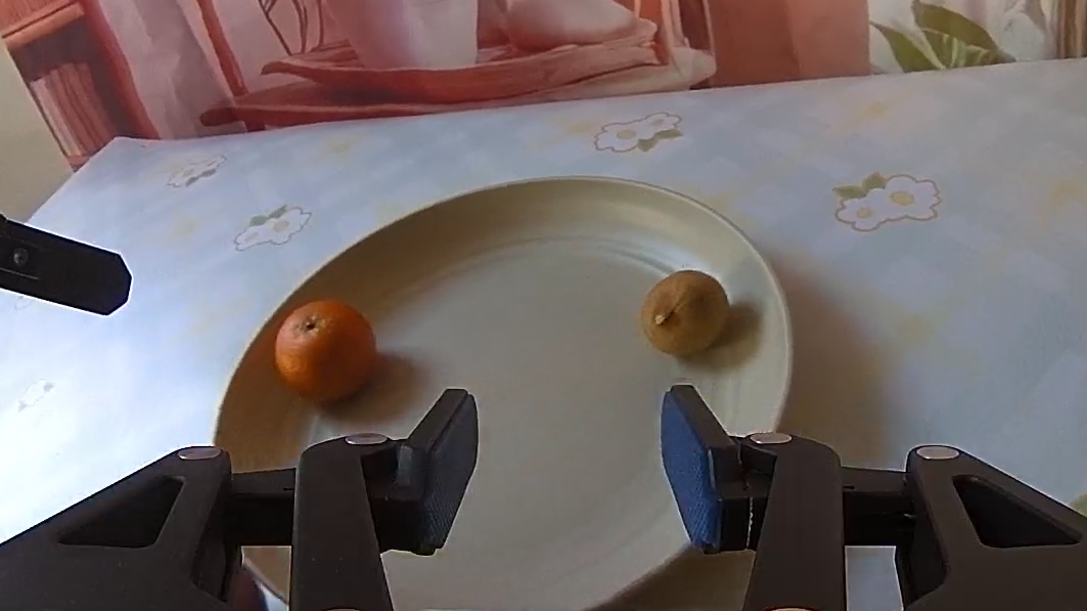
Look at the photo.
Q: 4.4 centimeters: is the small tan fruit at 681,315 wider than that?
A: no
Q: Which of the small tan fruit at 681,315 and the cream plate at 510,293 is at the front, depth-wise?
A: the small tan fruit
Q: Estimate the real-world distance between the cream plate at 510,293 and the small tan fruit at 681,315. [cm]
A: 8.3 centimeters
